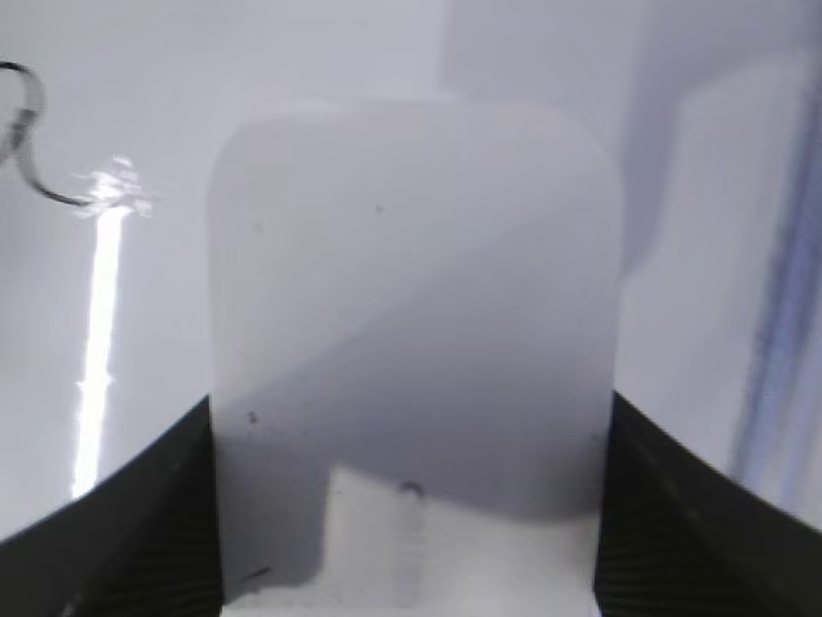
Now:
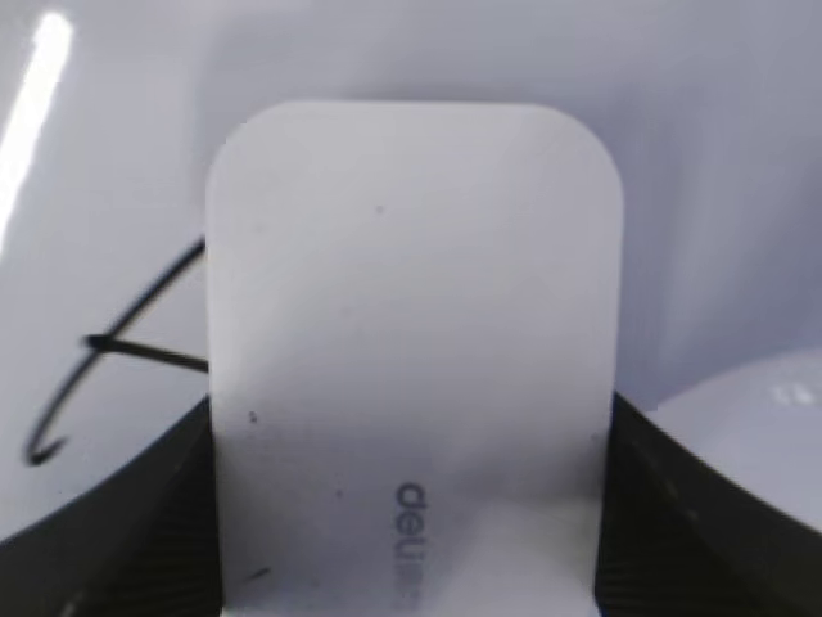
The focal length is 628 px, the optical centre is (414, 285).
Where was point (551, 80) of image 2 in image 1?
out of view
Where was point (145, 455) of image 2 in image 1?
on the gripper
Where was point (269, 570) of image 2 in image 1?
moved
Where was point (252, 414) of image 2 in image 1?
moved
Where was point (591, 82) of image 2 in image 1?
out of view
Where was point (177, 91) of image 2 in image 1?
out of view
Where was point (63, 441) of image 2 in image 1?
out of view
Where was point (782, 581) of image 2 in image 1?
on the gripper
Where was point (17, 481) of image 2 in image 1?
out of view
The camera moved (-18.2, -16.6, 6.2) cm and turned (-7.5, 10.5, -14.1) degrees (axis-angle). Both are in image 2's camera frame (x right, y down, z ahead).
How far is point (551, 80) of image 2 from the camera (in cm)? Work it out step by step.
Same point in image 1: out of view, so can't triangulate
Estimated depth ≈ 12.1 cm
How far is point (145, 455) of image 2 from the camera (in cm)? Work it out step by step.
Same point in image 1: it moves with the camera, so can't triangulate
Estimated depth ≈ 8.9 cm
